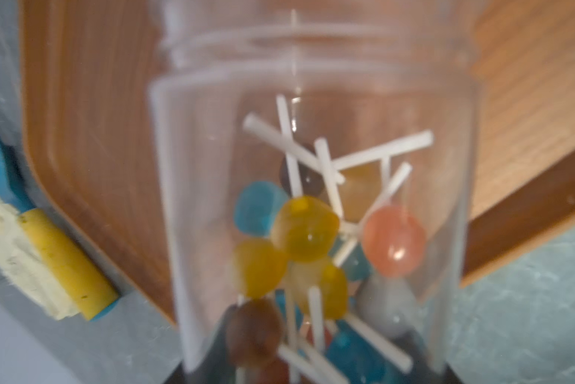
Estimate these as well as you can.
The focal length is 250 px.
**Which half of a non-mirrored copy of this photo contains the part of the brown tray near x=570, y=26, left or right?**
right

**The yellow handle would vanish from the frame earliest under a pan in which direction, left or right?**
right

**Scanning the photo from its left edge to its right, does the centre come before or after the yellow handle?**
after

